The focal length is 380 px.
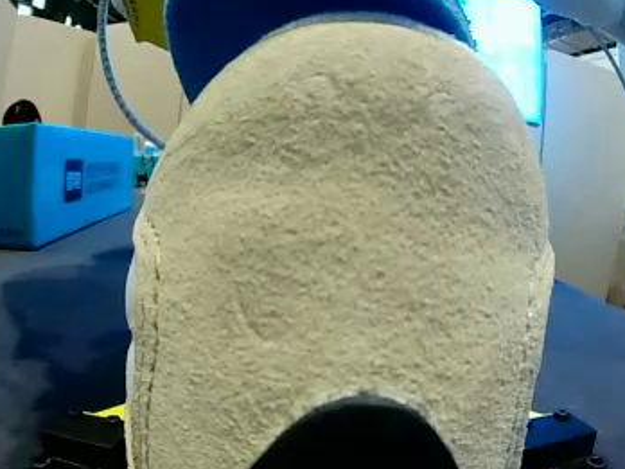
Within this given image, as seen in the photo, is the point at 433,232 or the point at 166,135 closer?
the point at 433,232

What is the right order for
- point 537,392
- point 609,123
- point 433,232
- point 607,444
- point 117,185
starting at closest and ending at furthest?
1. point 433,232
2. point 607,444
3. point 537,392
4. point 117,185
5. point 609,123

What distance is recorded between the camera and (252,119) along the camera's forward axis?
2.13 inches

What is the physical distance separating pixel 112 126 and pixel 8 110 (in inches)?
42.70

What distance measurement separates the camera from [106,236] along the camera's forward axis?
1.458 feet

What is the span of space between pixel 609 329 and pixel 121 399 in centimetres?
37.3

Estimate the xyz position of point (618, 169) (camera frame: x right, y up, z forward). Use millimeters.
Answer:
(2163, 487, 2024)

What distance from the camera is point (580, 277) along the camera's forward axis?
218.3cm

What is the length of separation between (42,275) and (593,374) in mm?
434

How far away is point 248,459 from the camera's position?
0.142 ft

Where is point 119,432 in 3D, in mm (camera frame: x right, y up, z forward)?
(-41, -41, 65)

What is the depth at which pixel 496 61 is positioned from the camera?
1471mm

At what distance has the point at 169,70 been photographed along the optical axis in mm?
2253

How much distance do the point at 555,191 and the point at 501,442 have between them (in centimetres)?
261.1

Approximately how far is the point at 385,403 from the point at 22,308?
27.1 cm

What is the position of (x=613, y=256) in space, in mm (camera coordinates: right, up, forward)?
(2189, -132, 2132)

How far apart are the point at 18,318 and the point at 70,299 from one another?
0.163 ft

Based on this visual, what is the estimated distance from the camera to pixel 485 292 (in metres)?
0.051

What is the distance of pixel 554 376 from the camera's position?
186 millimetres

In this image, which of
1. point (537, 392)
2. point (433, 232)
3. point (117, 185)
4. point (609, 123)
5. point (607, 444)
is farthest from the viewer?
point (609, 123)

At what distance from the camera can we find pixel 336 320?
0.158ft

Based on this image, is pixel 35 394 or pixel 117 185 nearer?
pixel 35 394
